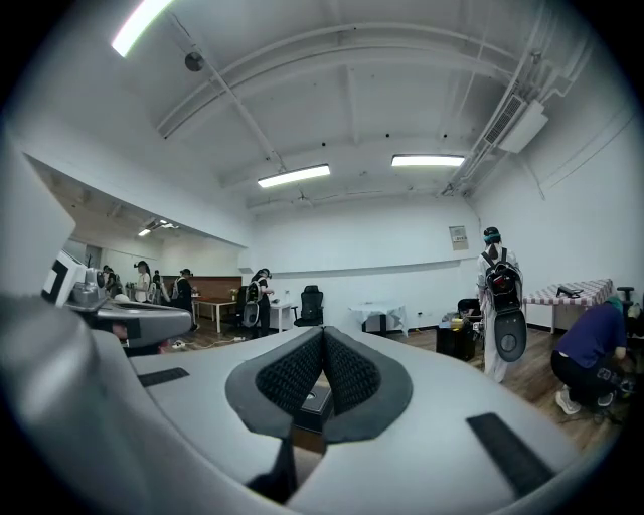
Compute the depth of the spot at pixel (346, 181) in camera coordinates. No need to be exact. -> 346 cm
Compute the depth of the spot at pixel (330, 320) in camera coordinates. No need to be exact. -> 346 cm
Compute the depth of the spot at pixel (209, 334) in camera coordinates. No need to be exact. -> 301 cm
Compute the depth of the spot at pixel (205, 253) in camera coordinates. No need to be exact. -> 474 cm
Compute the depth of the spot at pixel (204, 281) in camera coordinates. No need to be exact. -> 457 cm
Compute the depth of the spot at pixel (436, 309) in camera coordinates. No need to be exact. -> 295 cm
